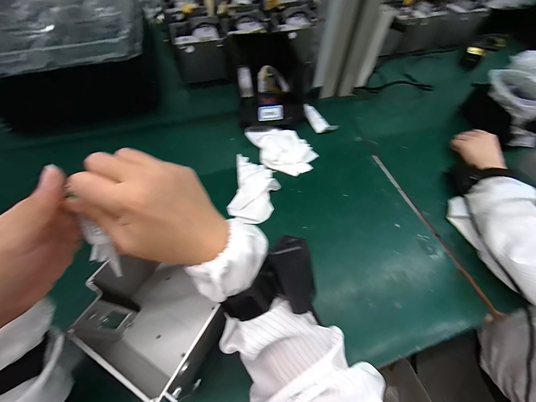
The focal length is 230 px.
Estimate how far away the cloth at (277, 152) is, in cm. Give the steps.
Endpoints: (244, 133), (318, 156)
True size ≈ 17.9 cm
Size in the image = √((318 - 244)² + (156 - 133)²) = 77 px
Depth = focal length × true size / size in the image = 230 × 17.9 / 77 = 53.5 cm
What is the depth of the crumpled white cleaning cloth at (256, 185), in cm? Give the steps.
Endpoints: (260, 164), (249, 224)
True size ≈ 12.4 cm
Size in the image = √((260 - 249)² + (224 - 164)²) = 61 px
Depth = focal length × true size / size in the image = 230 × 12.4 / 61 = 46.8 cm
